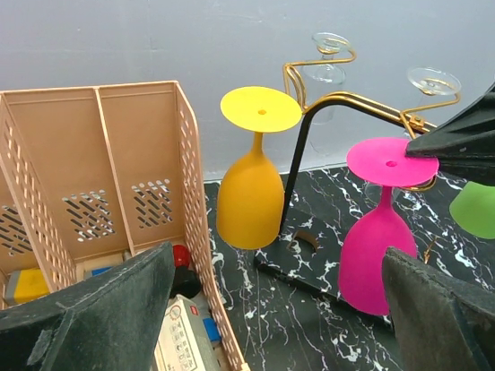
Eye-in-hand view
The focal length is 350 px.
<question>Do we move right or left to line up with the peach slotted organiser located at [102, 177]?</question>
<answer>left</answer>
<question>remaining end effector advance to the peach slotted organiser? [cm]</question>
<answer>~22.1 centimetres</answer>
